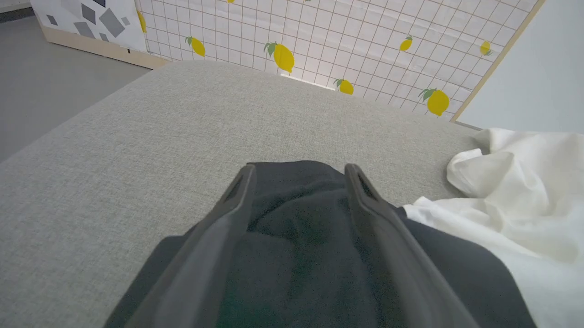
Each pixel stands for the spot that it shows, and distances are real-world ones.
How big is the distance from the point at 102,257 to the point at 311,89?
1.008ft

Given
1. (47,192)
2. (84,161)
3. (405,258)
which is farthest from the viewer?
(84,161)

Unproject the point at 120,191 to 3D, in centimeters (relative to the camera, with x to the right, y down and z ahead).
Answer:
(-12.9, 2.6, 16.7)

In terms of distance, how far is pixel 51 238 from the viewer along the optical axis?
135 millimetres

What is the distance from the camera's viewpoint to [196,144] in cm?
21.5

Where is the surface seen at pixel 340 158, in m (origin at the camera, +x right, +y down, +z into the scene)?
(0.049, 0.002, 0.226)

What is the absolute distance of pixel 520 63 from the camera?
31.98 inches

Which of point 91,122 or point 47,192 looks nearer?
point 47,192

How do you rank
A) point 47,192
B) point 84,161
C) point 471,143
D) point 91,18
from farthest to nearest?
point 91,18 → point 471,143 → point 84,161 → point 47,192

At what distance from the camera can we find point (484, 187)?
0.204 meters

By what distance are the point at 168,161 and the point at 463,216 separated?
26.0cm

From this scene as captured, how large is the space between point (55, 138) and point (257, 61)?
0.756 m

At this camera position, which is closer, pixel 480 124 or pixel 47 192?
pixel 47 192

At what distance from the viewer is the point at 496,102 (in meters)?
0.923

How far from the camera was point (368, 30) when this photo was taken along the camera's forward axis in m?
0.717

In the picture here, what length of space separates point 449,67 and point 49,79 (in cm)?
149.3

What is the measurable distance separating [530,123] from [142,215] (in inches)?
56.00

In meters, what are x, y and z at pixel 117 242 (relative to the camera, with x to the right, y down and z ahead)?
(-0.111, 0.055, 0.140)

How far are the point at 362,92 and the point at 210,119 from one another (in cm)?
72.8

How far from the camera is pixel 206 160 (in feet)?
0.661

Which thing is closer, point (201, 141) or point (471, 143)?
point (201, 141)

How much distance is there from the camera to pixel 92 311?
4.41 inches

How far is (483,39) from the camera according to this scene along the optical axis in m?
0.659
